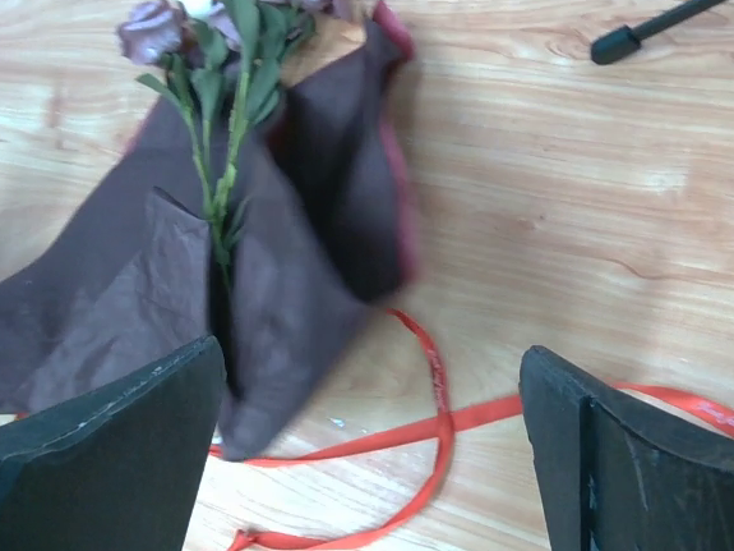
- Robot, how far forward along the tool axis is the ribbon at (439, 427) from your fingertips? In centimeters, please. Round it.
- About 4 cm
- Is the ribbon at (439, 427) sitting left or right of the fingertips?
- Right
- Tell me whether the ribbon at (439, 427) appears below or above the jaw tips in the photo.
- Below
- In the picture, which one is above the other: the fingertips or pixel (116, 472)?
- The fingertips
